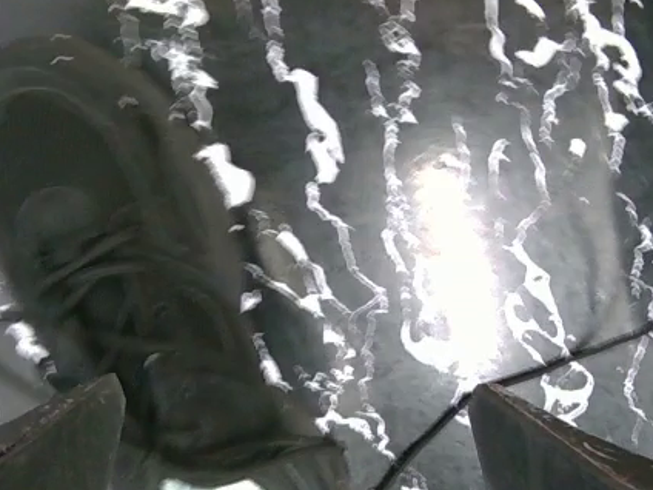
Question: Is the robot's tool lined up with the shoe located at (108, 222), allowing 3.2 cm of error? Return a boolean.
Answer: false

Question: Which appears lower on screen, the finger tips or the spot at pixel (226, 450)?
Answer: the spot at pixel (226, 450)

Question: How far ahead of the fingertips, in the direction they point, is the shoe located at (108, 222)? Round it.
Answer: 9 cm

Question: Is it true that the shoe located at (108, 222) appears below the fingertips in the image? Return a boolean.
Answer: false

